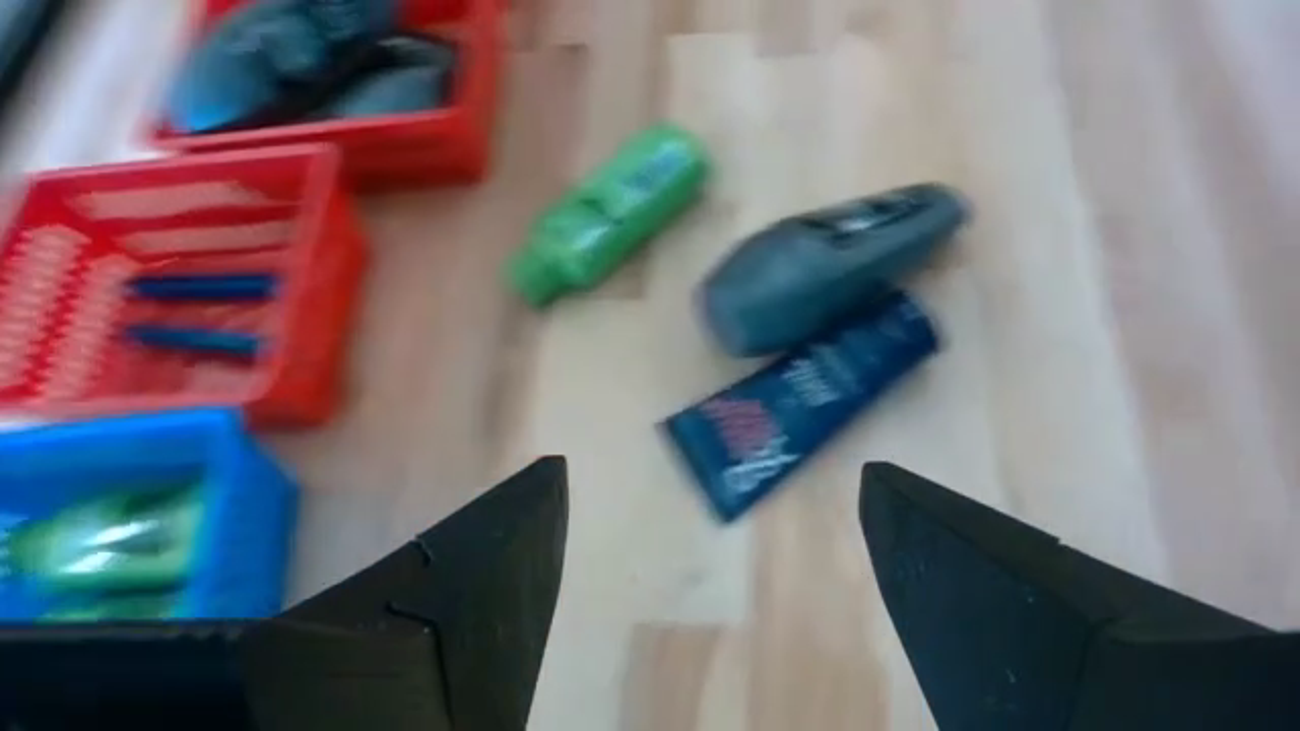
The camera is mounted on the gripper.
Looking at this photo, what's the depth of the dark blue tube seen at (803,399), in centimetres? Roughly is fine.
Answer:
Approximately 24 centimetres.
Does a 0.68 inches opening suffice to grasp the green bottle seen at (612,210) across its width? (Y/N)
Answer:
N
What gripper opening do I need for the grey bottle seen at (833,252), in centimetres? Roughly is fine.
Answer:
About 4 centimetres.
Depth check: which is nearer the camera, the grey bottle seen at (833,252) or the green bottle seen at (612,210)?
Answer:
That's the grey bottle.
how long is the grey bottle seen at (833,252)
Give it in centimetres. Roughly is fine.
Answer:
It comes to about 11 centimetres.
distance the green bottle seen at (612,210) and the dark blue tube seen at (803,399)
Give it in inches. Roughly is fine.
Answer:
They're about 4 inches apart.
